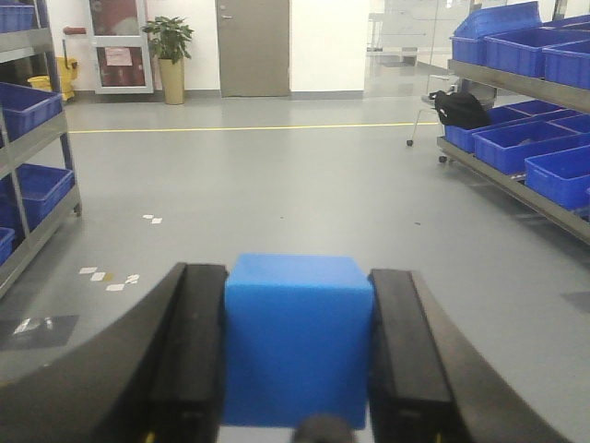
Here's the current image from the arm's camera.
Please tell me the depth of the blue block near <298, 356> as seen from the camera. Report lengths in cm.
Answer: 10.3 cm
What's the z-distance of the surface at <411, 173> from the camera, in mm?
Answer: 3101 mm
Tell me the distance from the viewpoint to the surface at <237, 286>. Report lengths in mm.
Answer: 101 mm
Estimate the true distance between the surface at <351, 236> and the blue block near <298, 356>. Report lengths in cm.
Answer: 218.7 cm
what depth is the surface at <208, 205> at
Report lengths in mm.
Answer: 2618 mm
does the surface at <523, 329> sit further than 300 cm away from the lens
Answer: No
